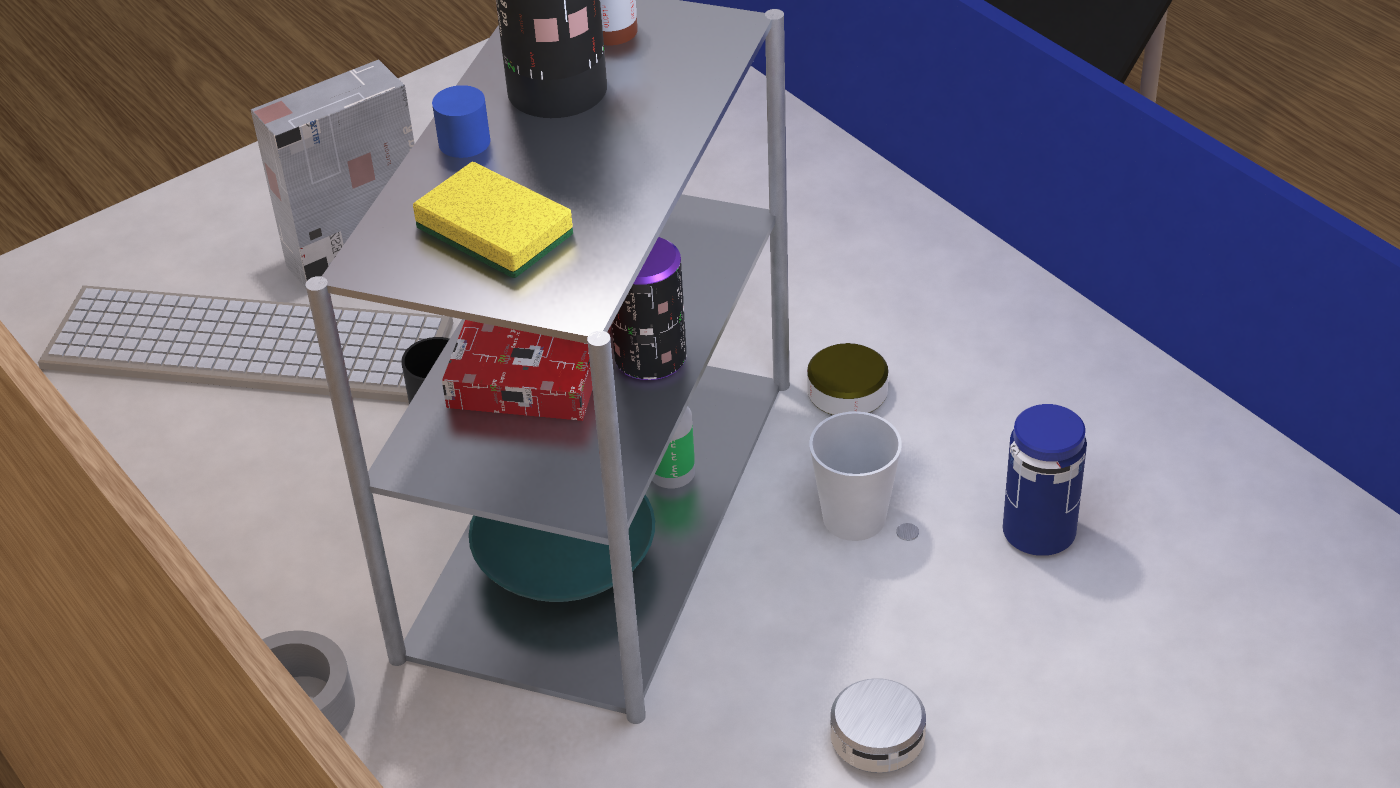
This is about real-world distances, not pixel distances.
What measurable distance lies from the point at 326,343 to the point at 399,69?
236.9cm

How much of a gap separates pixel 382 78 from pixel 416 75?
39.3 centimetres

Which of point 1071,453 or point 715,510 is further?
point 715,510

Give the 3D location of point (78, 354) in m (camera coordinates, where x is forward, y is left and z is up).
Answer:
(2.297, 0.678, 0.043)

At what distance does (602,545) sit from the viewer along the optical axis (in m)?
2.066

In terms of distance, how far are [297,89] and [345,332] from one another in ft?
5.765

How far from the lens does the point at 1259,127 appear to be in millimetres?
3743

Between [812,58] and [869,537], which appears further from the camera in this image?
[812,58]

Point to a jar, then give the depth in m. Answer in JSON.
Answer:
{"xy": [1044, 479], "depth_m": 1.970}

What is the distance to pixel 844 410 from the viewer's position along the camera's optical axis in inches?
86.18

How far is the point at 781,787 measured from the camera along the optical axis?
1.862 meters

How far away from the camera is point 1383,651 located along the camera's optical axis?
194.6 centimetres

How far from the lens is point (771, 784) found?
186.5 cm

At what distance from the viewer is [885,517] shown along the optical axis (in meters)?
2.075

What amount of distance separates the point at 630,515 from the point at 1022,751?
16.52 inches

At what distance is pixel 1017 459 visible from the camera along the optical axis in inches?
77.76

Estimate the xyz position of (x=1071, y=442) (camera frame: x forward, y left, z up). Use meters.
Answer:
(1.955, -0.345, -0.045)
